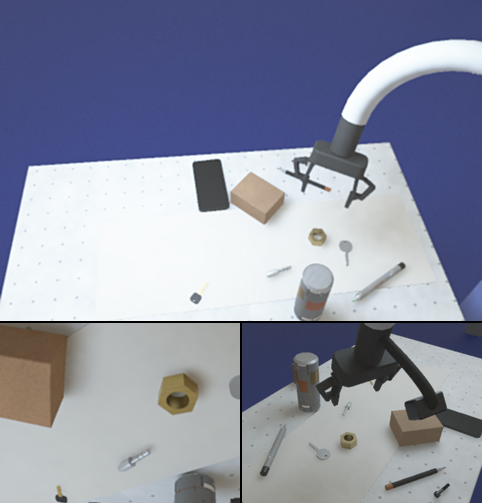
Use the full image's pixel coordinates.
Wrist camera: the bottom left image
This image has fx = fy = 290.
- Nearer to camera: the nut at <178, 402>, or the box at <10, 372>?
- Of the nut at <178, 402> and the box at <10, 372>, the one in front from the camera's view is the box.
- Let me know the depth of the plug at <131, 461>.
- The camera's distance to the plug at <131, 461> comes out to 0.332 m.
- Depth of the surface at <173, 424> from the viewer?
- The camera's distance to the surface at <173, 424> comes out to 0.293 m.
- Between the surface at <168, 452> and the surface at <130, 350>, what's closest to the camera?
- Of the surface at <168, 452> and the surface at <130, 350>, the one in front from the camera's view is the surface at <130, 350>.
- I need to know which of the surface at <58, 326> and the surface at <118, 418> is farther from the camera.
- In terms of distance to the camera, between the surface at <58, 326> and the surface at <118, 418> the larger belongs to the surface at <118, 418>.
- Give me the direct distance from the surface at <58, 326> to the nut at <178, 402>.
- distance from the surface at <58, 326> to the nut at <178, 402> is roughly 0.127 m
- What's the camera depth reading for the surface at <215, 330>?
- The distance from the camera to the surface at <215, 330> is 0.214 m.
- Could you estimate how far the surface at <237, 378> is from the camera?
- The camera's distance to the surface at <237, 378> comes out to 0.236 m.
